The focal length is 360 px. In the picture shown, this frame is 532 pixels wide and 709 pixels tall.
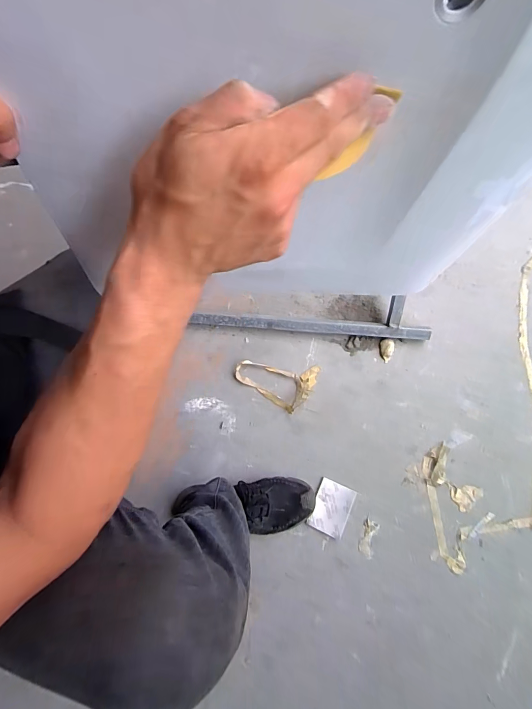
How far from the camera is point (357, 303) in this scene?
86.0 cm

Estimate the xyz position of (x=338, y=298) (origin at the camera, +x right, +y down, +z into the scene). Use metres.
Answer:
(0.176, -0.134, 0.866)

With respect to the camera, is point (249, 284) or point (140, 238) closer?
point (140, 238)

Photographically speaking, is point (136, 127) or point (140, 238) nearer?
point (140, 238)

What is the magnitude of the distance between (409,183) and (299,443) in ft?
1.963

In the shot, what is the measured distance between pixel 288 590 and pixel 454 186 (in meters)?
0.727

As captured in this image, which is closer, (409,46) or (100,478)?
(409,46)

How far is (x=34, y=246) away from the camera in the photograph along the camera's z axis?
2.996 feet

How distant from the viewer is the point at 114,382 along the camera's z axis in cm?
24.2

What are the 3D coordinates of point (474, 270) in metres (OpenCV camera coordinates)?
(0.501, -0.201, 0.864)

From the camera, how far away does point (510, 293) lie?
0.856 m

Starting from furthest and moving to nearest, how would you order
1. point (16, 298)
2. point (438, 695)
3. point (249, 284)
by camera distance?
point (438, 695), point (16, 298), point (249, 284)

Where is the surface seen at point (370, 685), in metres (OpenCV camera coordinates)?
(0.189, 0.598, 0.650)

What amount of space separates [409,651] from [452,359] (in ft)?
1.911

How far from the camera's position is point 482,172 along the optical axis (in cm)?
28.8

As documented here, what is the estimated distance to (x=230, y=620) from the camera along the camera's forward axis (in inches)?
11.61

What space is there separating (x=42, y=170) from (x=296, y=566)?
0.754 meters

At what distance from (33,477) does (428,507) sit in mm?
744

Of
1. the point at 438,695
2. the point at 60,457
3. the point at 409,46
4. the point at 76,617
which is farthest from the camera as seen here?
the point at 438,695

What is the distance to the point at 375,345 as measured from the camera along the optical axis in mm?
830

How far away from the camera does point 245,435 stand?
79.7 centimetres

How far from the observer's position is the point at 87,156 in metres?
0.270

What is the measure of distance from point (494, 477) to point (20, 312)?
0.902 m
